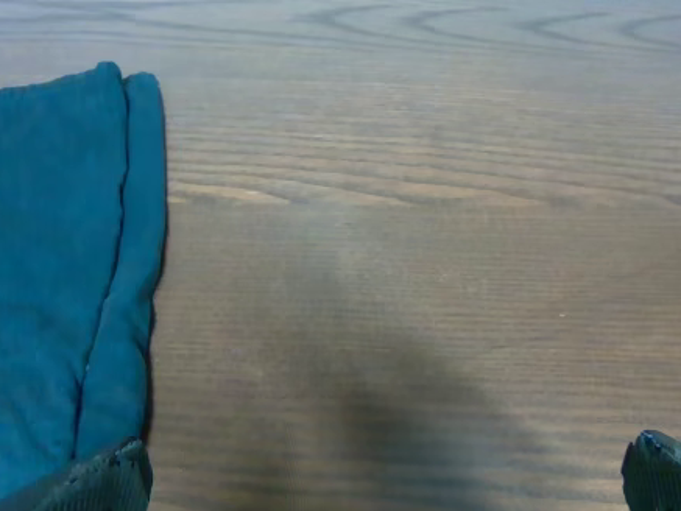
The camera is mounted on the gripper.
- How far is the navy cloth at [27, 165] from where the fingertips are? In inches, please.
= 12.6
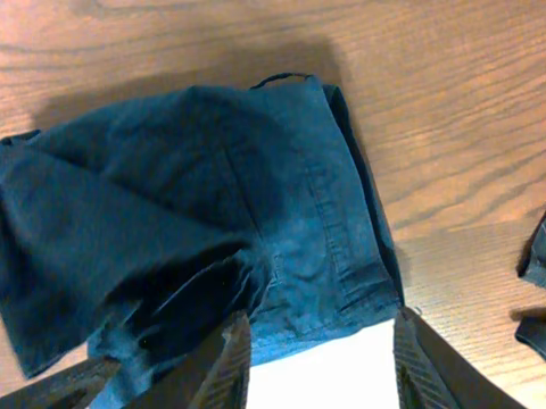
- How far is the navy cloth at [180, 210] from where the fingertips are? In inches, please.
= 8.8
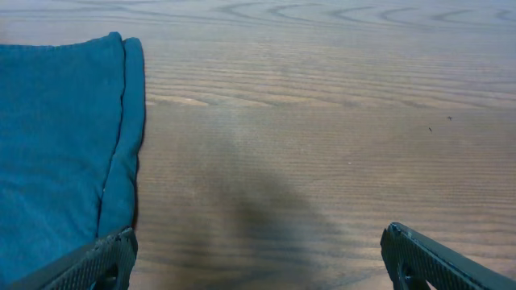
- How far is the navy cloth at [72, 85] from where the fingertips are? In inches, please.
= 12.5
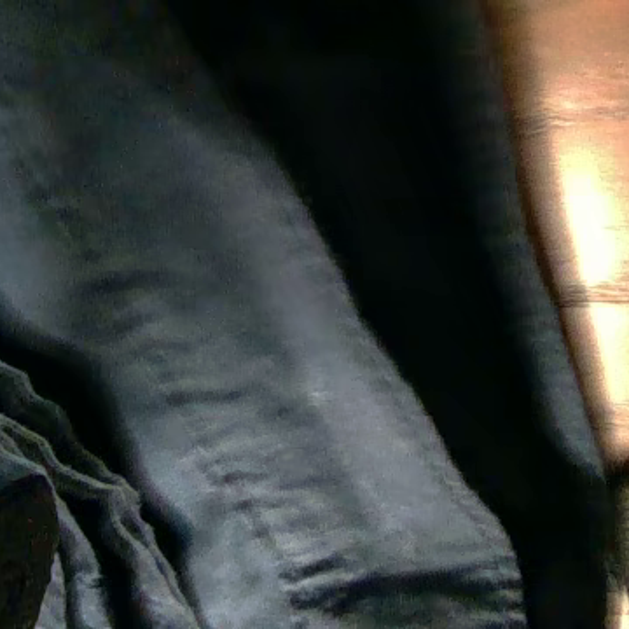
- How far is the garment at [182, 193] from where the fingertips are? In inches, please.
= 2.3
